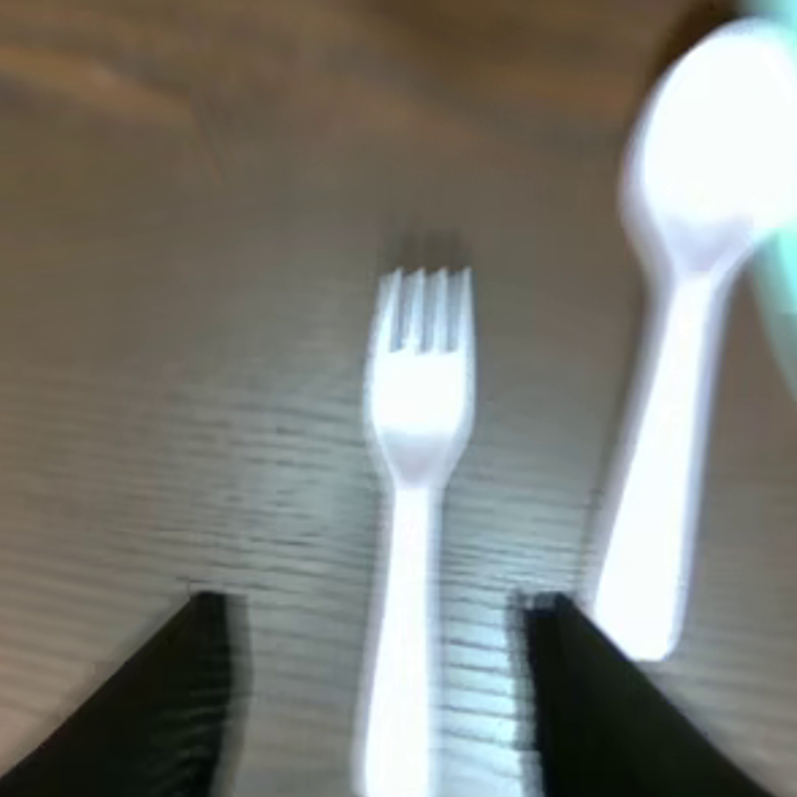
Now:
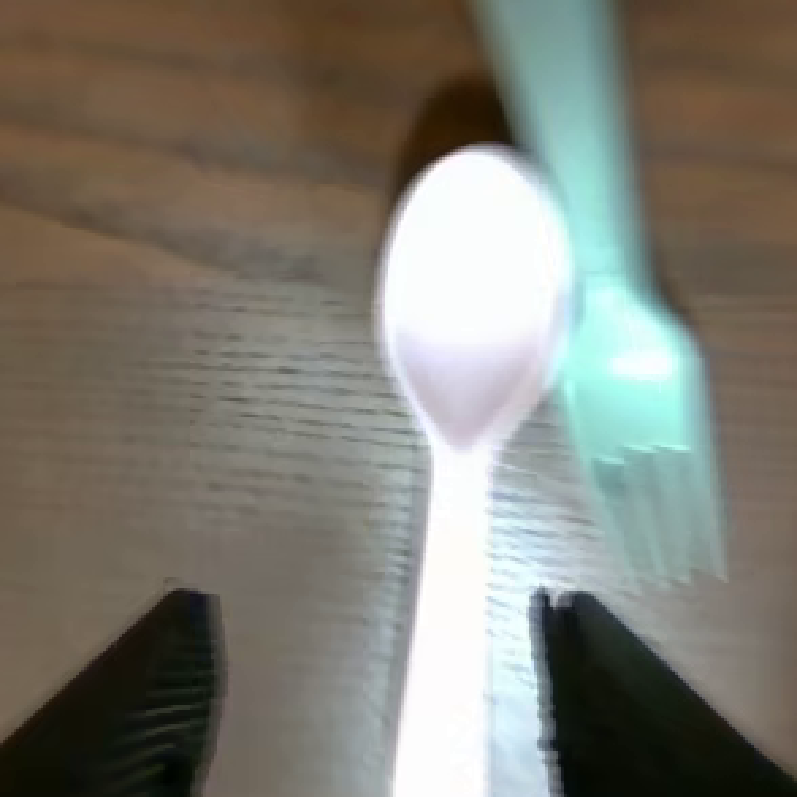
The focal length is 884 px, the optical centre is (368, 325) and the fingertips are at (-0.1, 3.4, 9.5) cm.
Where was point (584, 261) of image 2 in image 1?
out of view
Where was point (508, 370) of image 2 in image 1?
[747, 209]
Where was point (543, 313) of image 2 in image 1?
[788, 161]
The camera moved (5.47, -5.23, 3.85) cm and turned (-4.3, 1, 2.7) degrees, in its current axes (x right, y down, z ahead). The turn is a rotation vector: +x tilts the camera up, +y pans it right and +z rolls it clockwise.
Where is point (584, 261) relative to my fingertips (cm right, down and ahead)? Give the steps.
Same point in image 1: out of view, so can't triangulate
Estimated depth ≈ 15.2 cm
Right of the camera = (x - centre x) · depth / focal length = (584 - 368) · 15.2 / 884 = 3.7 cm
Down from the camera = (y - centre y) · depth / focal length = (261 - 325) · 15.2 / 884 = -1.1 cm
Offset = (right, down, depth) - fingertips = (3.7, -1.1, 15.2) - (-0.1, 3.4, 9.5) = (3.8, -4.5, 5.7) cm
Is that point where the fingertips would close? no
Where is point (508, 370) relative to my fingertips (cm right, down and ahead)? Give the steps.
Same point in image 1: (747, 209)
Lens distortion: small
Corrected for the turn = (747, 209) rotated by (4.3, -1, -2.7) degrees = (726, 124)
Disparity in y = 124 - 370 = -246 px
Pixels from centre = 124 - 325 = -201 px
Depth = (focal length · move down - pixels from centre · move ahead) / disparity = (884 · (-5.23) - (-201) · 3.85) / (-246) = (-4623.32 - (-773.85)) / (-246) = -3849.47 / (-246) = 15.6 cm
Right of the camera = (x - centre x) · depth / focal length = (508 - 368) · 15.6 / 884 = 2.5 cm
Down from the camera = (y - centre y) · depth / focal length = (370 - 325) · 15.6 / 884 = 0.8 cm
Offset = (right, down, depth) - fingertips = (2.5, 0.8, 15.6) - (-0.1, 3.4, 9.5) = (2.6, -2.6, 6.1) cm
Is that point where the fingertips would close? no
